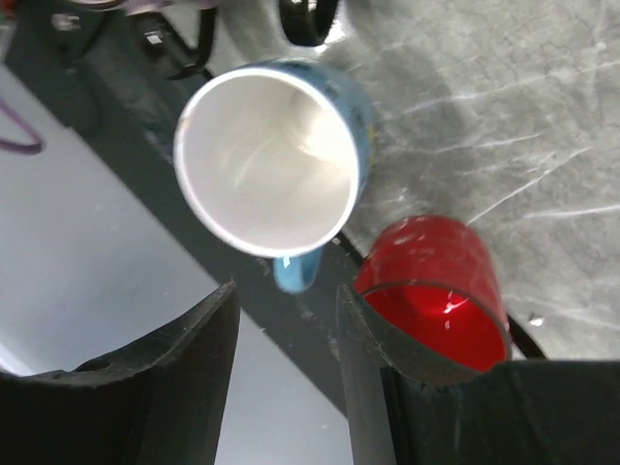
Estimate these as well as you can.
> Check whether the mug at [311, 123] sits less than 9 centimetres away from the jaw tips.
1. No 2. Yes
1
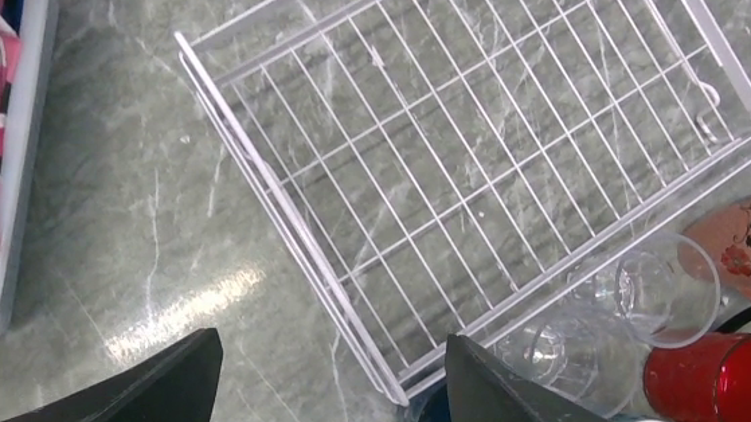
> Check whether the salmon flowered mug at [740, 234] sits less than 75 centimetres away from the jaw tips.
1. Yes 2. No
1
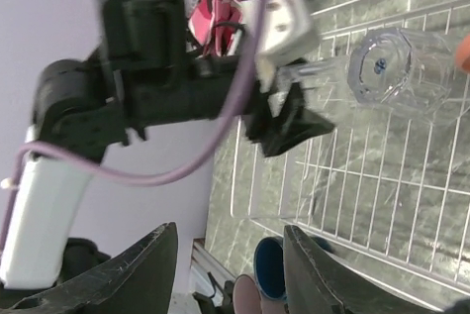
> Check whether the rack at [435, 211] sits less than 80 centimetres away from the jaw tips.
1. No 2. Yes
2
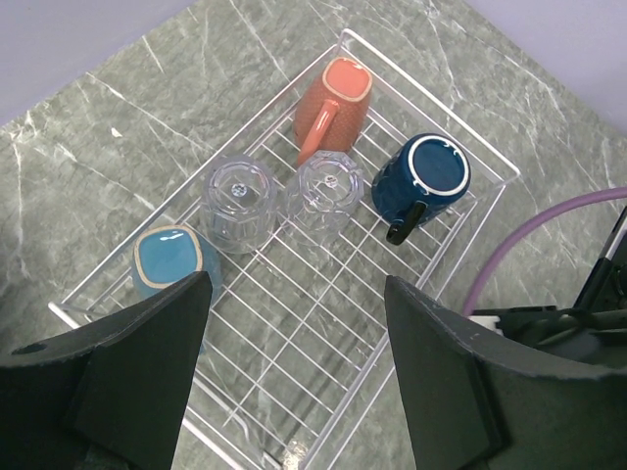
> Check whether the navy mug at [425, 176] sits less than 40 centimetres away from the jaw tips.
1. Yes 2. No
1
